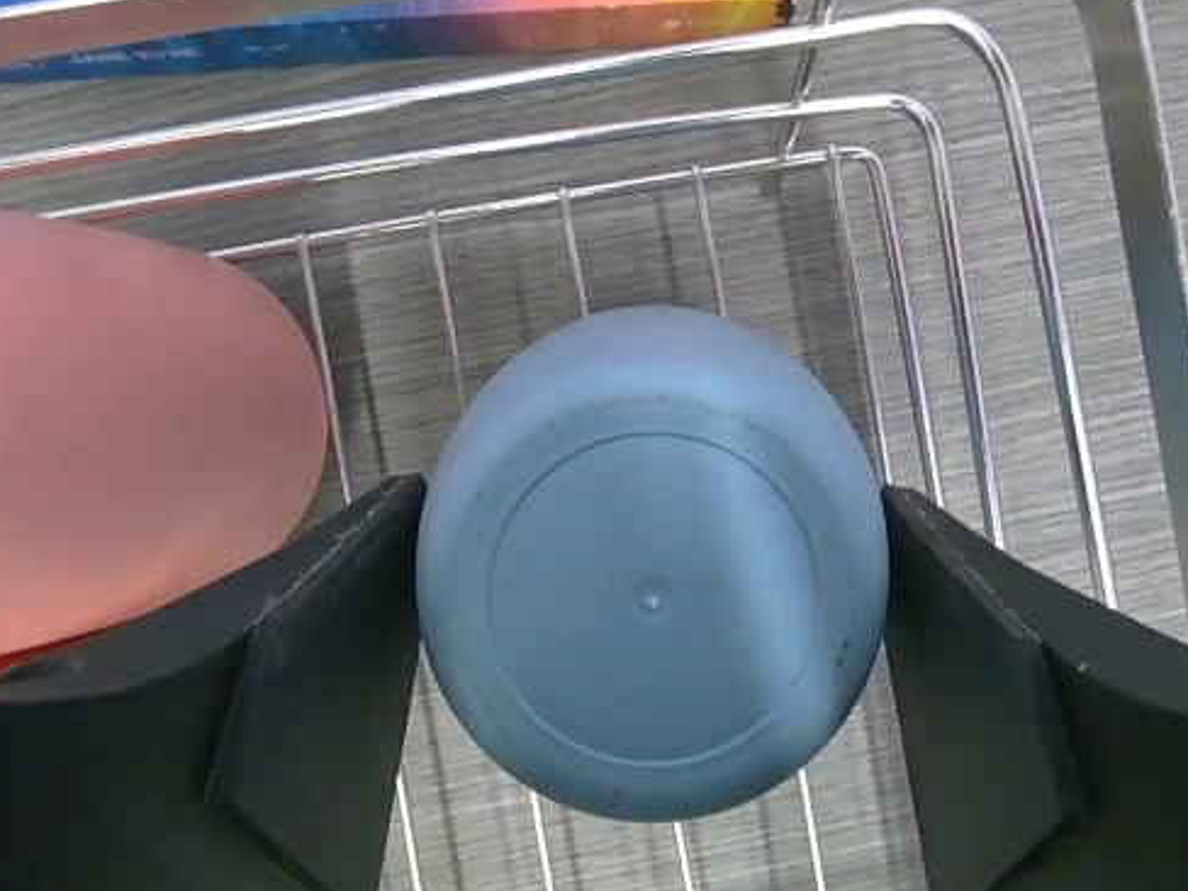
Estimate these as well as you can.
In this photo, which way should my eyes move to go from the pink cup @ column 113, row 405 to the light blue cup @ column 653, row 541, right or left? right
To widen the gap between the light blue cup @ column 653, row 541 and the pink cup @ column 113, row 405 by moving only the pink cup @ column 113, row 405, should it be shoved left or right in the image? left
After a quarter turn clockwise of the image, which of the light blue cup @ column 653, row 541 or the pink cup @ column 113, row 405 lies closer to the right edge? the pink cup
